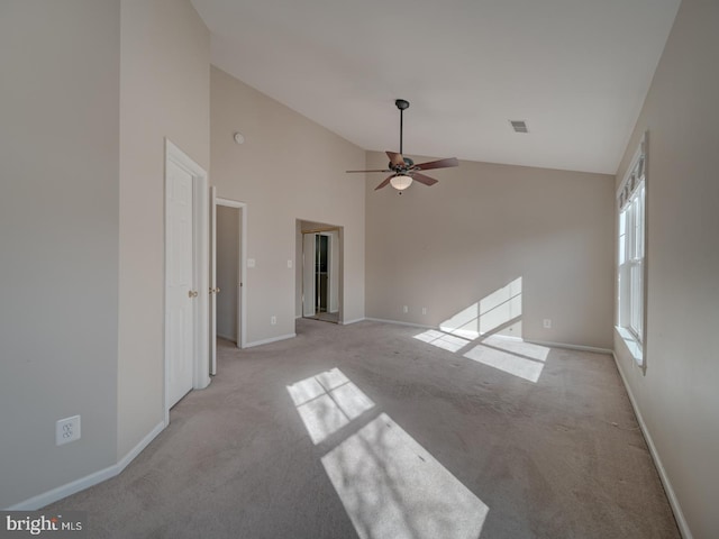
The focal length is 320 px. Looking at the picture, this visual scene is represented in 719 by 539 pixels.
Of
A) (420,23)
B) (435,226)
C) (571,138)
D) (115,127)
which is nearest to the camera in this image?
(115,127)

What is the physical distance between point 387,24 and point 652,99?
201cm

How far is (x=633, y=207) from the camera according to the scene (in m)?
3.36

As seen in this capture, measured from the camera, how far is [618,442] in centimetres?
226

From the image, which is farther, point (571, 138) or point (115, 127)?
point (571, 138)

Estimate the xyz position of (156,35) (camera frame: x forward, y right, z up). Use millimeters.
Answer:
(2203, -1387, 1603)

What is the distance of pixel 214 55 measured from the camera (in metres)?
3.70

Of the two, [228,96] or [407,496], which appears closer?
[407,496]

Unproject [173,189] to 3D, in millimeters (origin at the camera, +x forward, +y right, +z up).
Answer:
(2615, -1510, 652)

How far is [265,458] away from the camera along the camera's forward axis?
2.00 m

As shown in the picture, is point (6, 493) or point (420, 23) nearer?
point (6, 493)

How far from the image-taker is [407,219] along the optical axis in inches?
249

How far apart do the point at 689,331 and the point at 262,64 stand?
14.4 ft

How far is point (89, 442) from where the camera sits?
1.73m

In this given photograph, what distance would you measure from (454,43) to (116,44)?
2.23 m

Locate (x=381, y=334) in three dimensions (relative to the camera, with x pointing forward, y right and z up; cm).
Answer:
(560, 38, -112)

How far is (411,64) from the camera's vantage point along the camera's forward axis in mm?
2914

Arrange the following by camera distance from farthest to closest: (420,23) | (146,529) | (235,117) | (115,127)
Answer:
(235,117)
(420,23)
(115,127)
(146,529)

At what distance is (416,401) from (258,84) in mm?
4343

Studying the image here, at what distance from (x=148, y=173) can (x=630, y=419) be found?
13.3 feet

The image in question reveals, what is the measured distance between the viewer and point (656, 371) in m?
2.10

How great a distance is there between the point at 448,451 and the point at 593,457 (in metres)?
0.93

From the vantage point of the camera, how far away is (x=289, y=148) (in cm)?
505
